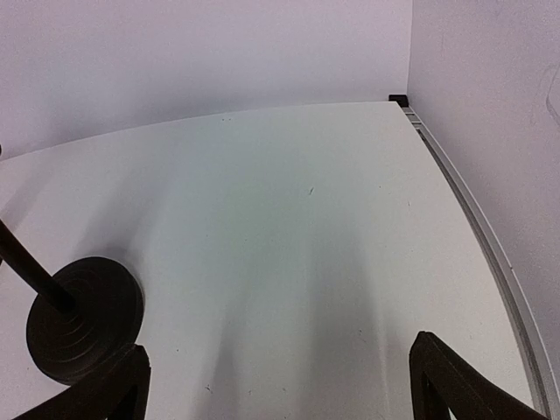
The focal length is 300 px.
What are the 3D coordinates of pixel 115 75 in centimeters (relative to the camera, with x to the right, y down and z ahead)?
(-26.5, -22.5, 42.0)

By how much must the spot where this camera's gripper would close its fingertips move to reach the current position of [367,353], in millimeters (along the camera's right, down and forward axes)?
(57, 34, 68)

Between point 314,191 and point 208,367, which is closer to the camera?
point 208,367

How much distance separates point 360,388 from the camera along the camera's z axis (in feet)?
0.481

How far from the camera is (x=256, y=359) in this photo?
168 mm

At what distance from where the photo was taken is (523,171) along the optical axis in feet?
0.591

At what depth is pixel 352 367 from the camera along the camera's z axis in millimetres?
156

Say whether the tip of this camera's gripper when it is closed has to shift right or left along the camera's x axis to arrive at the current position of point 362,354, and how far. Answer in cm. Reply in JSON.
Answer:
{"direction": "right", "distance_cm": 5.4}

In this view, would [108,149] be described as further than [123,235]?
Yes

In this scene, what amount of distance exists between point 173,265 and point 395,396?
18.6 cm

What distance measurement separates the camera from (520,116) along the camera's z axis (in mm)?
175

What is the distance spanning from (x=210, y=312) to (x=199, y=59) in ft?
1.222

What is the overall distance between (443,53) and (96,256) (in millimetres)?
424

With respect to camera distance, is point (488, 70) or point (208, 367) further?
point (488, 70)

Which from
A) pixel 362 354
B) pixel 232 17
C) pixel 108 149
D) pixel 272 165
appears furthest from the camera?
pixel 108 149

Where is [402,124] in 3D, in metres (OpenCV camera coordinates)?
(0.164, -0.109, 0.349)

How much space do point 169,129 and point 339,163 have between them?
260 millimetres

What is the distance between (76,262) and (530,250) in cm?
38.2

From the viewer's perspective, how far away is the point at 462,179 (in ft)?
0.918

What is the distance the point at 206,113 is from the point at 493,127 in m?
0.412

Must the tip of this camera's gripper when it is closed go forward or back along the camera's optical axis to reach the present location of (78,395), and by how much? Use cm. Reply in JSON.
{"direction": "back", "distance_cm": 3.7}

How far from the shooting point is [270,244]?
0.771ft

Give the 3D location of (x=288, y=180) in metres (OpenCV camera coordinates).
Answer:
(0.014, -0.029, 0.292)

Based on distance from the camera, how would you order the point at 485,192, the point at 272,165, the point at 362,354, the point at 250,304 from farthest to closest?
1. the point at 272,165
2. the point at 485,192
3. the point at 250,304
4. the point at 362,354

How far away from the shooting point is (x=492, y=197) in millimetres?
228

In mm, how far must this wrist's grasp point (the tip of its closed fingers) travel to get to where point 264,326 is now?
94

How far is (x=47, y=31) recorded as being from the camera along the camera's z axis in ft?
1.145
